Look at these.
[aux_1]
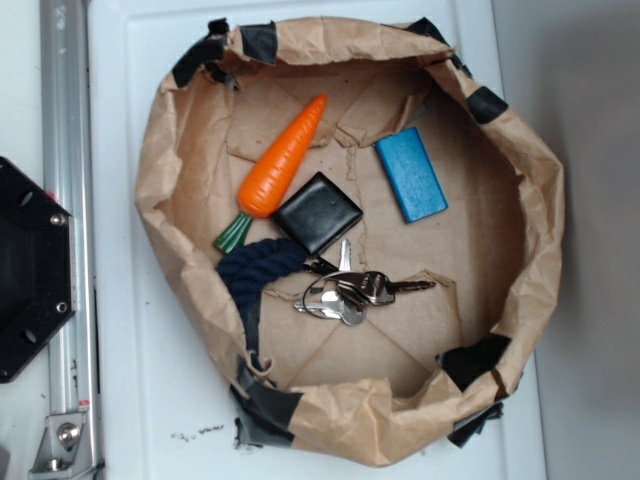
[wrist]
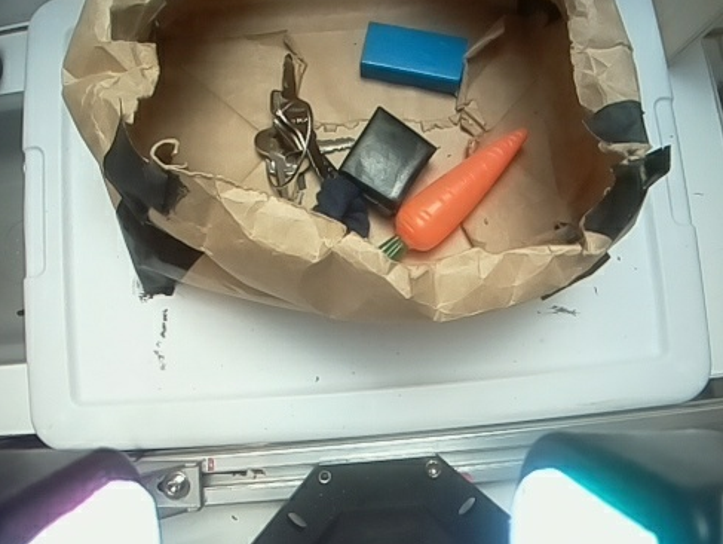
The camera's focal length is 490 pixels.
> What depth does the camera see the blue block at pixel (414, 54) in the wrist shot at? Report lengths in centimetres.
roughly 30.6 centimetres
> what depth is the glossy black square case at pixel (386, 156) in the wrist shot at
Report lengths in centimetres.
roughly 28.9 centimetres
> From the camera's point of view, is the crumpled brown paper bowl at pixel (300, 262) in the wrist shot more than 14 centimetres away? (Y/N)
Y
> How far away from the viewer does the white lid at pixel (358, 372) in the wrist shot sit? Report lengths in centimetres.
roughly 29.6 centimetres
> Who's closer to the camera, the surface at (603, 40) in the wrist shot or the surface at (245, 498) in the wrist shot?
the surface at (603, 40) in the wrist shot
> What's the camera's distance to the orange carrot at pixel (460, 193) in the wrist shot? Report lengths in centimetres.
roughly 28.7 centimetres
